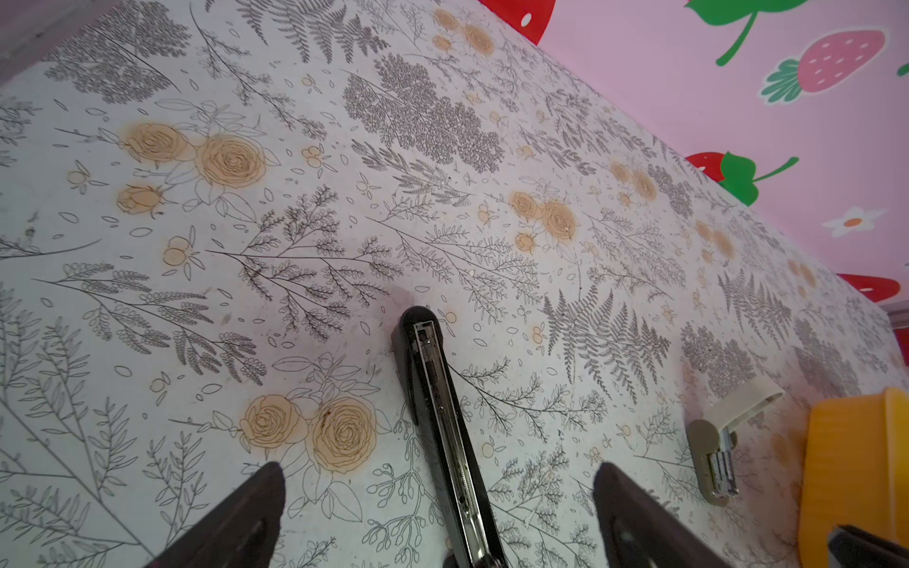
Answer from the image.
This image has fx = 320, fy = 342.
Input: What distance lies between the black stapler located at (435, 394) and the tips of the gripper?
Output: approx 0.093 metres
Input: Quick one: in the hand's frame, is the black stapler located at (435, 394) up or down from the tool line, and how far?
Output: 0.044 metres down
